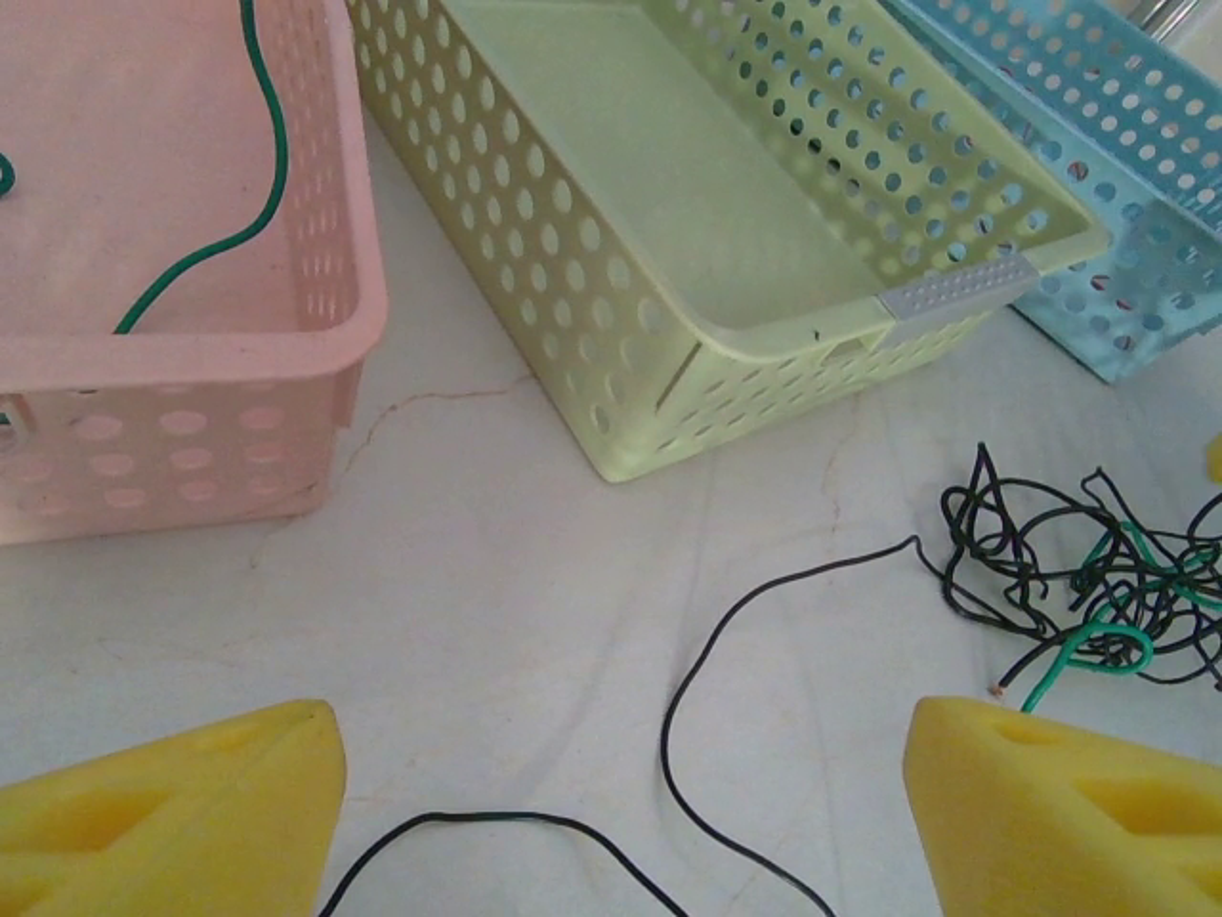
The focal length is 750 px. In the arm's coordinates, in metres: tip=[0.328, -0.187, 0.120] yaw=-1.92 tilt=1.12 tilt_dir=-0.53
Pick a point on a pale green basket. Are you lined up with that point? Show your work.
Pale green basket: at (728, 214)
Spot straight below the gripper: (468, 861)
Gap right in the image ≈ 0.087 m
Gap up in the image ≈ 0.264 m
Image right, in the arm's axes = (cos(yaw), sin(yaw)) = (cos(-1.92), sin(-1.92)) = (-0.342, -0.940)
Image up, in the arm's axes = (-sin(yaw), cos(yaw)) = (0.940, -0.342)
Move = gap right × image right + gap up × image up = 0.087 × (-0.342, -0.940) + 0.264 × (0.940, -0.342) = (0.218, -0.172) m
Goal = tip + move = (0.328, -0.187) + (0.218, -0.172) = (0.546, -0.359) m
Length of the move = √(0.218² + (-0.172)²) = 0.278 m
Lined up (within 0.02 m)? 0.278 ≥ 0.02, so no
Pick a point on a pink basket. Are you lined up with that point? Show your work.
Pink basket: at (201, 419)
Spot straight below the gripper: (468, 861)
Gap right in the image ≈ -0.071 m
Gap up in the image ≈ 0.066 m
Image right, in the arm's axes = (cos(yaw), sin(yaw)) = (cos(-1.92), sin(-1.92)) = (-0.342, -0.940)
Image up, in the arm's axes = (-sin(yaw), cos(yaw)) = (0.940, -0.342)
Move = gap right × image right + gap up × image up = -0.071 × (-0.342, -0.940) + 0.066 × (0.940, -0.342) = (0.086, 0.044) m
Goal = tip + move = (0.328, -0.187) + (0.086, 0.044) = (0.414, -0.143) m
Length of the move = √(0.086² + 0.044²) = 0.097 m
Lined up (within 0.02 m)? 0.097 ≥ 0.02, so no
